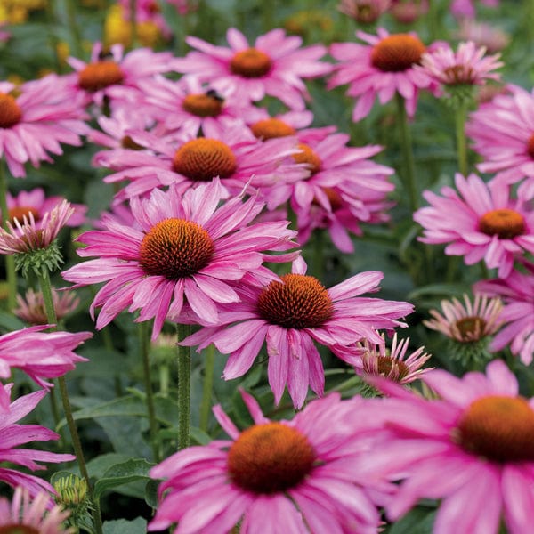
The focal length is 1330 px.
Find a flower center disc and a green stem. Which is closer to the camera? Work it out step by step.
Flower center disc: pixel (270, 458), depth ≈ 51.4 cm
Green stem: pixel (148, 386), depth ≈ 73.0 cm
Depths: 51.4 < 73.0
Closer to the camera: flower center disc
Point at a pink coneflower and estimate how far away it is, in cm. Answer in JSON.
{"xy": [177, 254], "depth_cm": 60.7}
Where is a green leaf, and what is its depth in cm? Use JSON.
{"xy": [123, 475], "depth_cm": 62.9}
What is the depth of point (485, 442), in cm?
48.6
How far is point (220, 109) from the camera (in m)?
0.883
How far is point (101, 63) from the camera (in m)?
0.963
